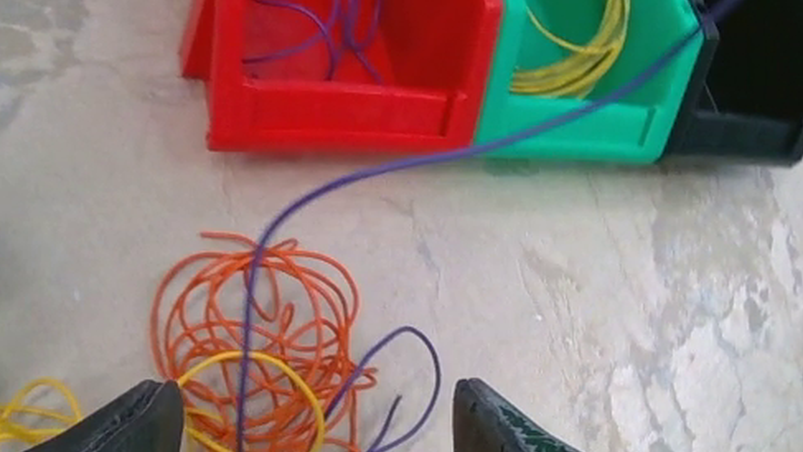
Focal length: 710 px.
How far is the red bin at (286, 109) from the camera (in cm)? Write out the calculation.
Actual span: about 12.6 cm
Edge pixels: (190, 14), (500, 14)
Span in pixels = 500 - 190 = 310 px
Distance = focal length * actual span / span in pixels = 710 * 12.6 / 310 = 28.9 cm
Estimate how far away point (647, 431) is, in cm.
33.5
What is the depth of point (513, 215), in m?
0.358
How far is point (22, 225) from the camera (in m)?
0.261
